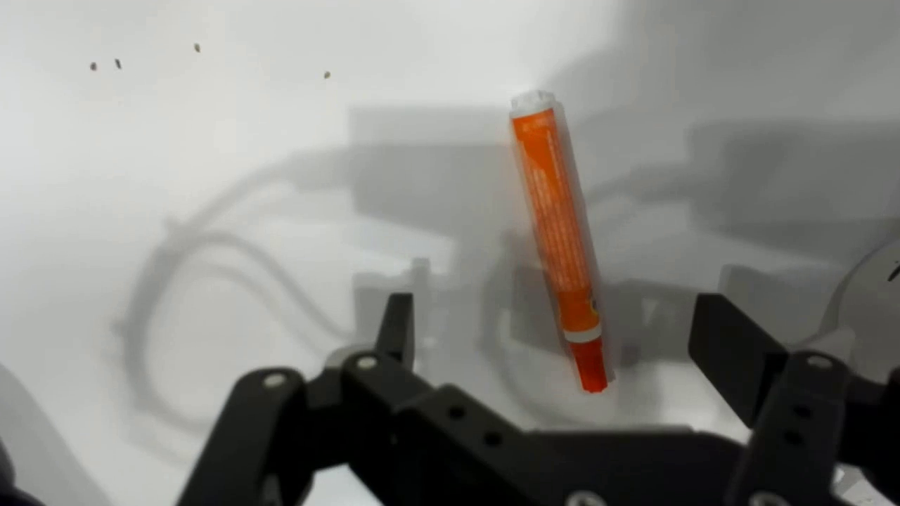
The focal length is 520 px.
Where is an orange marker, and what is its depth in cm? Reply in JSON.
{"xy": [557, 232], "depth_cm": 20.9}
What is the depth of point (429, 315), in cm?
23.9
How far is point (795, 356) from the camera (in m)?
0.119
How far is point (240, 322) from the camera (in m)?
0.243
